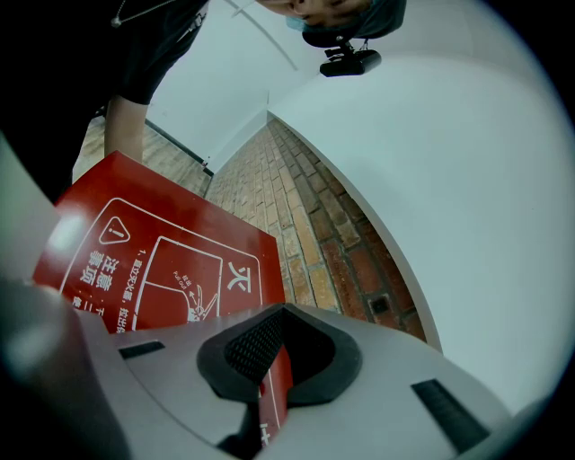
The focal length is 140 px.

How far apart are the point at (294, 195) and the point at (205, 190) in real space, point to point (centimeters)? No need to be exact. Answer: 198cm
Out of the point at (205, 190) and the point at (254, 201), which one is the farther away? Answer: the point at (205, 190)
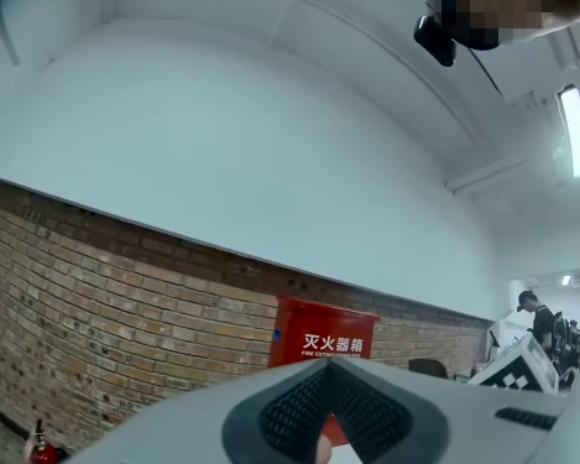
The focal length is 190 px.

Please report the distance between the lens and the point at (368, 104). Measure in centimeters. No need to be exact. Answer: 155cm
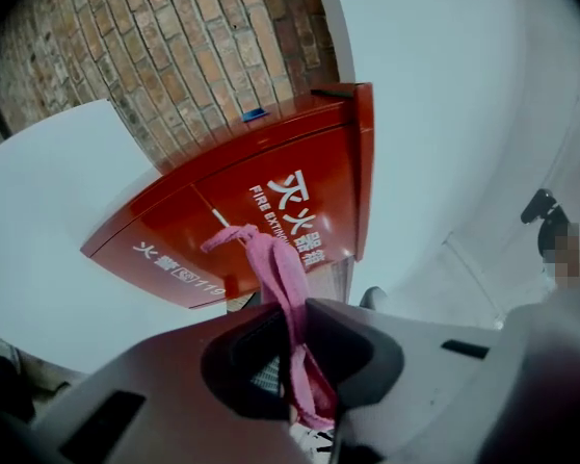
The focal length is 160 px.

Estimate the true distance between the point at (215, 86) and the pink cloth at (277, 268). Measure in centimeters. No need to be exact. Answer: 54cm
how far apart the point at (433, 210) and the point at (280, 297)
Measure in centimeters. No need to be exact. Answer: 128cm
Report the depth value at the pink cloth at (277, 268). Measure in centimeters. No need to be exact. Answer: 10cm
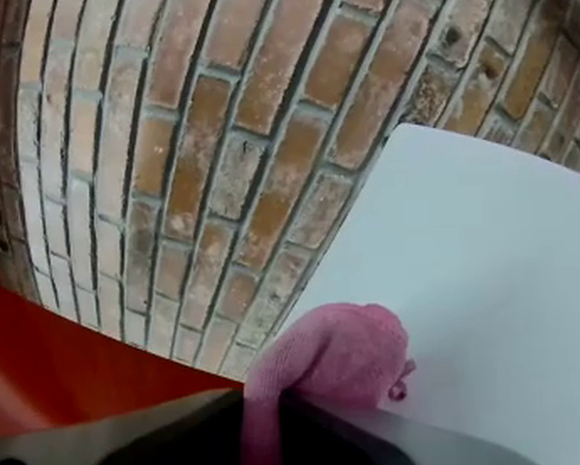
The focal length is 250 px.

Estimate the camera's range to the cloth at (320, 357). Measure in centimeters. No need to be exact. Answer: 10cm
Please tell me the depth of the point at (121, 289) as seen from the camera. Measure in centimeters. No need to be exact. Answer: 41cm
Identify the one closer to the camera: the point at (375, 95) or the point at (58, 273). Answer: the point at (375, 95)
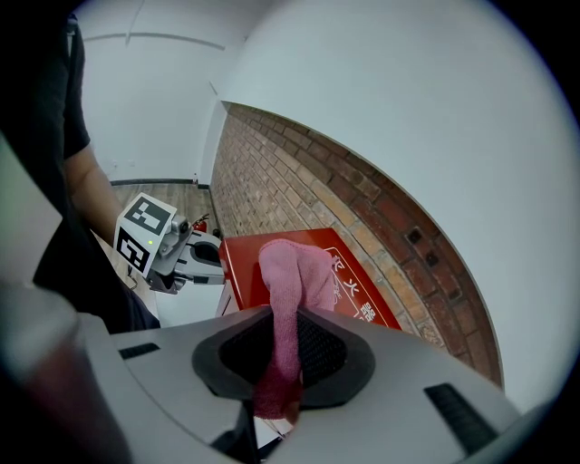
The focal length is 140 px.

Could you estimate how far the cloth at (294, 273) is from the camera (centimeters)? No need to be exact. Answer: 11cm
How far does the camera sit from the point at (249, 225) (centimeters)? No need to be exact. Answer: 101cm
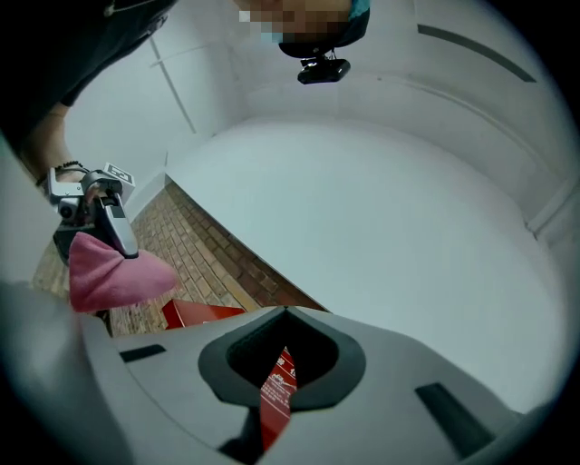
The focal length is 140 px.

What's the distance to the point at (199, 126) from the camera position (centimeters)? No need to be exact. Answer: 155cm
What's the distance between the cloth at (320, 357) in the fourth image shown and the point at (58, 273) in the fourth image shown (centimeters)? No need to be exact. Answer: 57cm
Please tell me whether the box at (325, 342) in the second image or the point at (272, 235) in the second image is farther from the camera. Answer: the point at (272, 235) in the second image
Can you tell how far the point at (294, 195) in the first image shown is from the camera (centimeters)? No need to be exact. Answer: 55cm
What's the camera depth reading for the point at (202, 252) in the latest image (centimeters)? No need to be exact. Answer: 71cm
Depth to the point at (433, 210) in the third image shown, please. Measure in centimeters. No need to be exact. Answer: 86cm
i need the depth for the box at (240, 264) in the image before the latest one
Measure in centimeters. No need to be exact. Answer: 13cm
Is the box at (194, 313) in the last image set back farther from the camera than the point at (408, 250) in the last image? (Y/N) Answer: N
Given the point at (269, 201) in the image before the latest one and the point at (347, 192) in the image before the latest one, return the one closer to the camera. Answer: the point at (347, 192) in the image before the latest one
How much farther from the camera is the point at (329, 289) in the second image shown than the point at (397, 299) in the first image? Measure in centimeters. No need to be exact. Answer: 80cm
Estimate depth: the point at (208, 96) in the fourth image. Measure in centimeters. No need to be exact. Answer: 28cm
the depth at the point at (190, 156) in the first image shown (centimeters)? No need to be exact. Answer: 194cm
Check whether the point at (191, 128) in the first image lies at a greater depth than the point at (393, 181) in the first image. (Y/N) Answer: Y
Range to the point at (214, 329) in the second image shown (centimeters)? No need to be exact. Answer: 78cm
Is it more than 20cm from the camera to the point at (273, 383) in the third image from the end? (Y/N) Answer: N
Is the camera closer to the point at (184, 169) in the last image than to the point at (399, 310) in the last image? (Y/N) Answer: N
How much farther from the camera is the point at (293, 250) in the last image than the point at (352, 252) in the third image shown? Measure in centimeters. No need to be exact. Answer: 11cm
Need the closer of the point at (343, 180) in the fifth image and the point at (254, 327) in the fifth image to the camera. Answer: the point at (254, 327) in the fifth image
